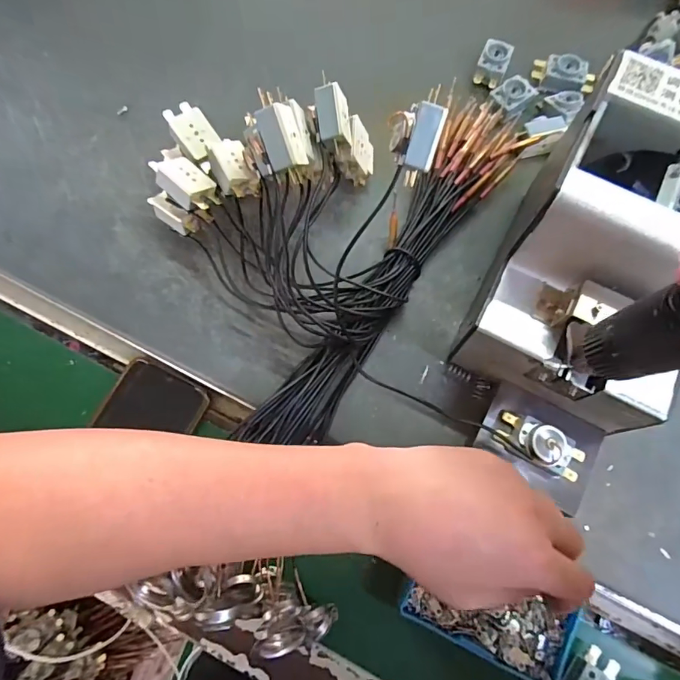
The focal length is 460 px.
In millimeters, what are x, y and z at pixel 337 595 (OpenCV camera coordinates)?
(-2, 202, 361)

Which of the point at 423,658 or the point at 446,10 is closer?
the point at 423,658

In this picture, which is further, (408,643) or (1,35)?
(1,35)

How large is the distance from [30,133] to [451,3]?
450 millimetres

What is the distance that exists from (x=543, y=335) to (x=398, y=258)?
0.128 meters

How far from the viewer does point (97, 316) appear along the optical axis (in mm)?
386

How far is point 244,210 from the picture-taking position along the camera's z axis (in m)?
0.394

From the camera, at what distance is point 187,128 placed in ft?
1.203

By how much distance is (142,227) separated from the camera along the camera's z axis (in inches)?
15.72

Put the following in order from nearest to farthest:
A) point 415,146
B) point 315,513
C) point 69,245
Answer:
point 315,513, point 415,146, point 69,245

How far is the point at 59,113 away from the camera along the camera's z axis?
1.422 feet

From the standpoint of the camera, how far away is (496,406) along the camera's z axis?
1.086ft

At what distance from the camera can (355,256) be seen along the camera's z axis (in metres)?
0.392

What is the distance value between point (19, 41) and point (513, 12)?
51.4 cm

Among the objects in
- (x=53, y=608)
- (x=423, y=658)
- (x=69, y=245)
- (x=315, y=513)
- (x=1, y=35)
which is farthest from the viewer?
(x=53, y=608)

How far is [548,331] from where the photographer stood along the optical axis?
29.2 cm

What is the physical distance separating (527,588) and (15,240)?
0.465m

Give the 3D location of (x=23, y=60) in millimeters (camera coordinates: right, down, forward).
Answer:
(-311, -275, 450)

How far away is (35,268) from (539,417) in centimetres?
42.6

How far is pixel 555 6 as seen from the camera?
1.628 feet

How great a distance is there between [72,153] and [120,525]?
369 millimetres

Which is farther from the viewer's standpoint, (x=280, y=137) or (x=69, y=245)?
(x=69, y=245)

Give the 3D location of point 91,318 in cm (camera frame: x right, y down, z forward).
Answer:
(-21.2, -1.8, 38.9)
